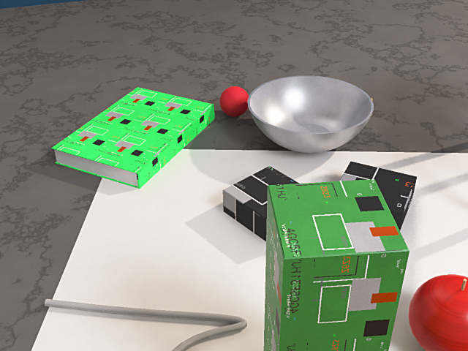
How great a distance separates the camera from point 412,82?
91.5cm

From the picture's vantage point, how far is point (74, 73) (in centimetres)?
96.2

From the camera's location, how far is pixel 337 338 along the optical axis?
351 millimetres

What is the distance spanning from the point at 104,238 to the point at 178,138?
184mm

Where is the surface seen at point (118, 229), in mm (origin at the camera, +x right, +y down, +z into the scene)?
(-125, 58, 629)

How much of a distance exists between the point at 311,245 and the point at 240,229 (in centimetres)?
31.0

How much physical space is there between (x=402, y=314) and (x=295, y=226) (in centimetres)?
24.5

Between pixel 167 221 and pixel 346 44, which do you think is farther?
pixel 346 44

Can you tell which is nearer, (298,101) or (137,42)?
(298,101)

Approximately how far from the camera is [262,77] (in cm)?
94.0

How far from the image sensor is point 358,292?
0.330 m

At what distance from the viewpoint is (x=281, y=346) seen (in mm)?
352

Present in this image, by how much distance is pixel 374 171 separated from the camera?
0.661 meters

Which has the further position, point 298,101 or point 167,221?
point 298,101

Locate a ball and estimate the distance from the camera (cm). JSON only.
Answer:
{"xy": [234, 101], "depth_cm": 80.4}

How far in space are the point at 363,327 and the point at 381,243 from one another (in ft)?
0.201

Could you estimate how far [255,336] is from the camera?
506 mm

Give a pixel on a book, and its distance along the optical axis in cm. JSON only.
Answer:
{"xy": [134, 137], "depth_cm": 74.4}

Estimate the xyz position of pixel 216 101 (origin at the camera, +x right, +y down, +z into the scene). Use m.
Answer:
(-0.027, -0.112, 0.873)
